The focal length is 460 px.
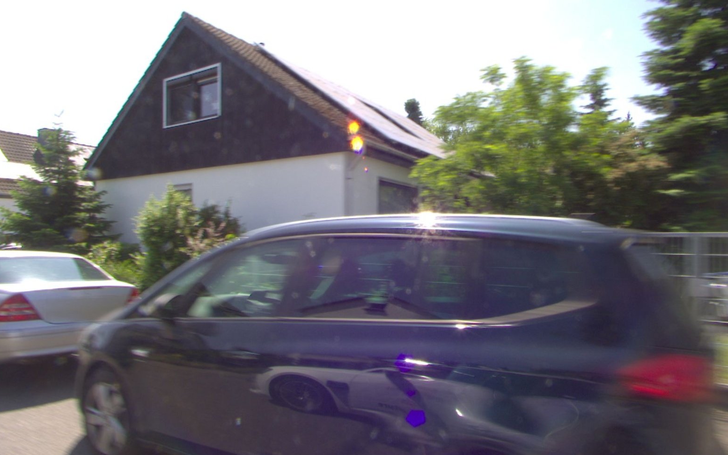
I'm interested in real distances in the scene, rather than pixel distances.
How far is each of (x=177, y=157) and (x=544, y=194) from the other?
31.3 feet

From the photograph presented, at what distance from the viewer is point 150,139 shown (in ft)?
44.2

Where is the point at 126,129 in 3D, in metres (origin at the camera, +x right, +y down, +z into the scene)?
(-7.23, -2.85, 14.32)

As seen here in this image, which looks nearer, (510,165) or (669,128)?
(510,165)

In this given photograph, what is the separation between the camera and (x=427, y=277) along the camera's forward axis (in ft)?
6.87

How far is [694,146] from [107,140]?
53.2ft

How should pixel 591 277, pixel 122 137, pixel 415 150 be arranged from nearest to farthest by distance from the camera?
pixel 591 277
pixel 415 150
pixel 122 137

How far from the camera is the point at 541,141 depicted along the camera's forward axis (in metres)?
9.53

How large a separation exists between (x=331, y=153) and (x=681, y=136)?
23.4 ft

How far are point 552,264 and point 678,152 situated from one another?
10833 mm

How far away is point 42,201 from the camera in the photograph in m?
12.7

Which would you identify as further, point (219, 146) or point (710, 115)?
point (219, 146)

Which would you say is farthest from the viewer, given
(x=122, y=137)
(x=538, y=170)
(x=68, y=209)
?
(x=122, y=137)

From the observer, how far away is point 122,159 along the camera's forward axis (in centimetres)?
1429

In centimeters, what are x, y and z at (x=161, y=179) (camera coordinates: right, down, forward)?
(-580, -131, 1342)

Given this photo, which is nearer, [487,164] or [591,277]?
[591,277]

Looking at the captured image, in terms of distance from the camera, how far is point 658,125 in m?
11.2

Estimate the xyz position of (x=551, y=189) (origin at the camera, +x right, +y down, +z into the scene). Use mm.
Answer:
(4545, -877, 10990)

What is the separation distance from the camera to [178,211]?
30.5ft

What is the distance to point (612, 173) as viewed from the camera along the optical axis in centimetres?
919

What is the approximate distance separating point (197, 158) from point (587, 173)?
379 inches

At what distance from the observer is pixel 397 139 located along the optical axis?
1167cm

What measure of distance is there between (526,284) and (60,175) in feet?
48.9
